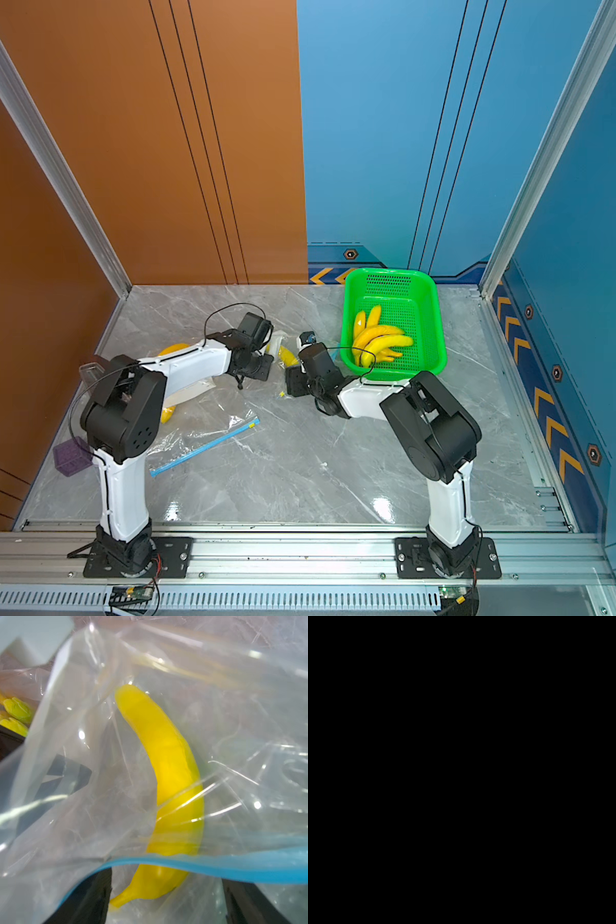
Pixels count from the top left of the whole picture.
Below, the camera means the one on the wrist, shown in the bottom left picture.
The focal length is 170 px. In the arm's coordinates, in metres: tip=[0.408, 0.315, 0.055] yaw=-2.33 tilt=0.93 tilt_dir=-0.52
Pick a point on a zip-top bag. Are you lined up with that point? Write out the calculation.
Zip-top bag: pixel (272, 736)
Going straight down, the gripper lands at: (182, 861)
Error right in the picture ~ 0.079 m
Error up in the picture ~ 0.088 m
Picture right, in the arm's axes = (cos(yaw), sin(yaw)) = (cos(-2.33), sin(-2.33)) = (-0.688, -0.725)
Picture up, in the arm's axes = (-sin(yaw), cos(yaw)) = (0.725, -0.688)
Move = error right * picture right + error up * picture up = 0.079 * (-0.688, -0.725) + 0.088 * (0.725, -0.688) = (0.009, -0.118) m
Goal = tip + move = (0.408, 0.315) + (0.009, -0.118) = (0.417, 0.197) m
Length of the move = sqrt(0.009**2 + (-0.118)**2) = 0.118 m
Lined up (within 0.02 m)? 0.118 >= 0.02, so no
